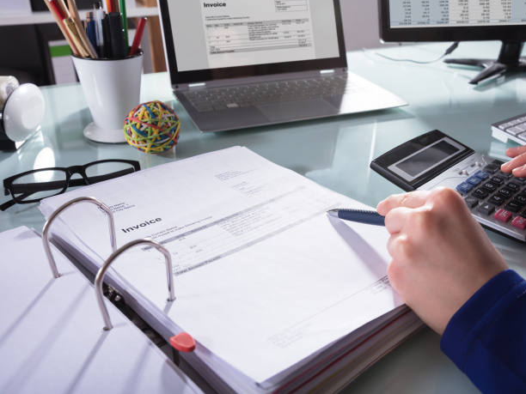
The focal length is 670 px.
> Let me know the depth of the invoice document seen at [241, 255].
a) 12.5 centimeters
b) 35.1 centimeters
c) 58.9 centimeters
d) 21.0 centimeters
c) 58.9 centimeters
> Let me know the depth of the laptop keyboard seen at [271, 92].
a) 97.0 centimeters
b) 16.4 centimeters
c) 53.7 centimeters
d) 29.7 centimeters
a) 97.0 centimeters
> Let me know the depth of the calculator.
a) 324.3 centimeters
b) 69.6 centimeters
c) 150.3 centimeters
b) 69.6 centimeters
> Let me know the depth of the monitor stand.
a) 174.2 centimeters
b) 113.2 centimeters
b) 113.2 centimeters
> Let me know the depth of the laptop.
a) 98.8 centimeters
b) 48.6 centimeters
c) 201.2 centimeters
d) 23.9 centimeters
a) 98.8 centimeters
